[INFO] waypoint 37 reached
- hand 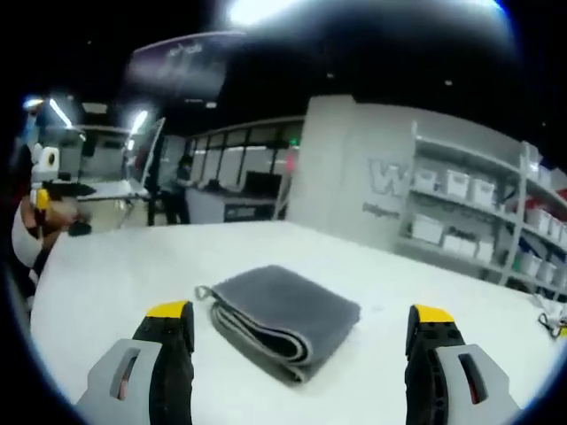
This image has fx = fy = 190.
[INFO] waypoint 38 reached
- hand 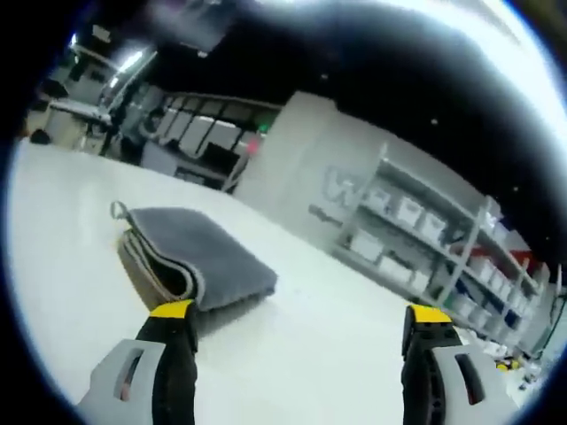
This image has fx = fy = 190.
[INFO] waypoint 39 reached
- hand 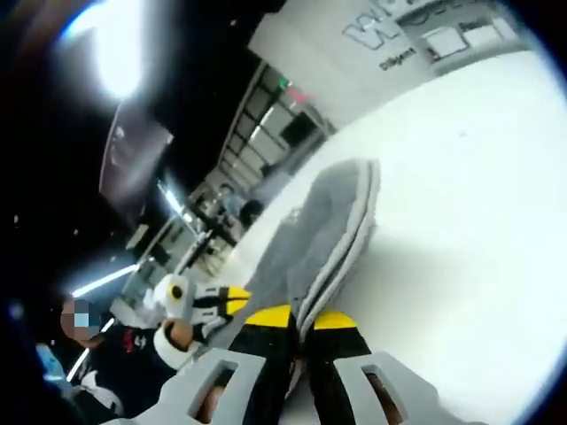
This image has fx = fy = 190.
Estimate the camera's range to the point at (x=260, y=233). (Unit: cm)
60.7
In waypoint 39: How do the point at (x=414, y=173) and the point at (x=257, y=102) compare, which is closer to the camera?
point at (x=414, y=173)
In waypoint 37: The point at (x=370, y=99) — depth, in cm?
224.7
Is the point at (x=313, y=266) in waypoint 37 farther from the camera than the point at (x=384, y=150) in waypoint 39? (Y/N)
Y
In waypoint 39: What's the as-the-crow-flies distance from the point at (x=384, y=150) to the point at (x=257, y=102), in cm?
402.5
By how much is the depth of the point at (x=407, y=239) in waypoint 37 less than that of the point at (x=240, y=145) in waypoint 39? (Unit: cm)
282.2
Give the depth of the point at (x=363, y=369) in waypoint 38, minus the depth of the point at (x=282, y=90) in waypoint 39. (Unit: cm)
-277.5
